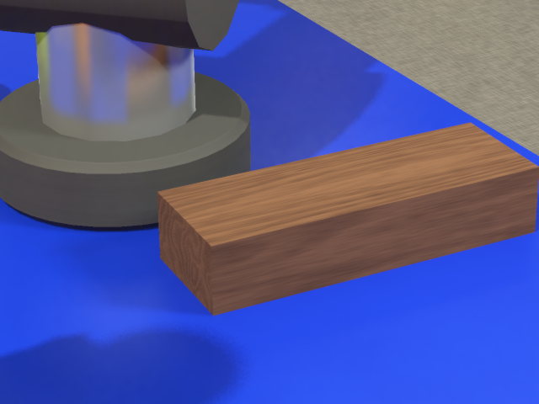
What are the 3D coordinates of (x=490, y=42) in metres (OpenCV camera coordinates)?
(0.436, -0.315, 3.098)

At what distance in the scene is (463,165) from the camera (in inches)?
28.00

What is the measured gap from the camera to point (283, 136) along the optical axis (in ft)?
2.698

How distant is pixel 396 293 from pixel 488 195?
0.066 meters

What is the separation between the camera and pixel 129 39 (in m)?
0.713

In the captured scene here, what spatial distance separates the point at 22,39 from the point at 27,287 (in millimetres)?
309

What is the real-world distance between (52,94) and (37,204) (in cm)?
5.3

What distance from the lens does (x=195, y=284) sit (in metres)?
0.670

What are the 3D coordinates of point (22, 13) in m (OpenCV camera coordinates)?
(-0.112, -0.086, 0.712)

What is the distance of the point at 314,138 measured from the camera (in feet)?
2.691

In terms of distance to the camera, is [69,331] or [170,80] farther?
[170,80]

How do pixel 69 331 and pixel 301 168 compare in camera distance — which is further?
pixel 301 168

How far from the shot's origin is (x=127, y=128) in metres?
0.732

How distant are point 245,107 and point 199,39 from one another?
0.076 metres

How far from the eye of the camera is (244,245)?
0.652 m

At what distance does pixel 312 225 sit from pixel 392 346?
64 millimetres

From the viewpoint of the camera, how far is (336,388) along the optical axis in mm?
609

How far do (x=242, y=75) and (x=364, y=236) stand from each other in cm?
24.4

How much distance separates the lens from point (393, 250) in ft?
2.262

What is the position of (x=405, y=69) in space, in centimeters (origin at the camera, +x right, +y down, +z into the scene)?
(25.8, -25.1, 297.5)
